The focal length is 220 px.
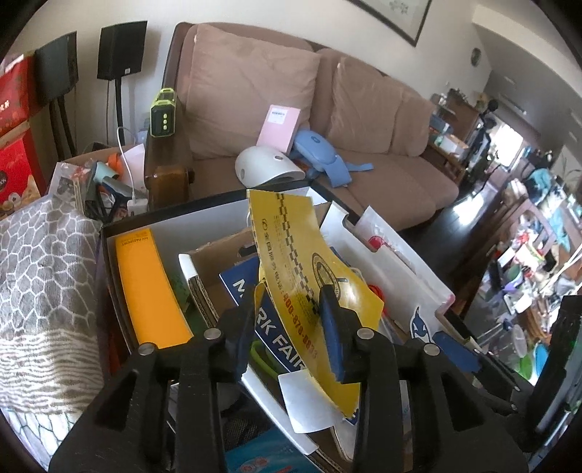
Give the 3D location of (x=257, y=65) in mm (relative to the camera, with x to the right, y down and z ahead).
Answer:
(-118, -609, 650)

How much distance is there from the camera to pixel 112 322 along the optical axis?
0.223 meters

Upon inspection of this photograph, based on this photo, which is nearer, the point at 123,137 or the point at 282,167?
the point at 282,167

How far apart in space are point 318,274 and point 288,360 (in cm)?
5.8

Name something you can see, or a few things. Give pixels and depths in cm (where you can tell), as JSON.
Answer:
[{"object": "orange booklet", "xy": [152, 287], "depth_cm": 14.4}, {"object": "brown sofa", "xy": [363, 174], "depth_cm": 93.3}, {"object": "yellow booklet", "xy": [287, 240], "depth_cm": 11.5}, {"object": "grey patterned cloth", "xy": [44, 273]}]

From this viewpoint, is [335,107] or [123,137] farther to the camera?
[335,107]

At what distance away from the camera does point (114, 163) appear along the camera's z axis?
0.518m

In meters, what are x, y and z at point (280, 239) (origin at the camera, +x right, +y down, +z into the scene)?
(-0.004, 0.003, 0.111)

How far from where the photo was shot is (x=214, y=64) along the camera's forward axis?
1.887 feet

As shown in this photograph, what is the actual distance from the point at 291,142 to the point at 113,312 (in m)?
0.701

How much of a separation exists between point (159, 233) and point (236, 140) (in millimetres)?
605

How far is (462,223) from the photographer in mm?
2064

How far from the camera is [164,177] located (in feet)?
1.139

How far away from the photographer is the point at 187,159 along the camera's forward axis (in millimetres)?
397

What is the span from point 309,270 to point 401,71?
6.410ft

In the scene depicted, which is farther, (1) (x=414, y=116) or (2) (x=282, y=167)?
(1) (x=414, y=116)

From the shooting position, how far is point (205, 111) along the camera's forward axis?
63.1 centimetres

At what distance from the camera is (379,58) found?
1120mm
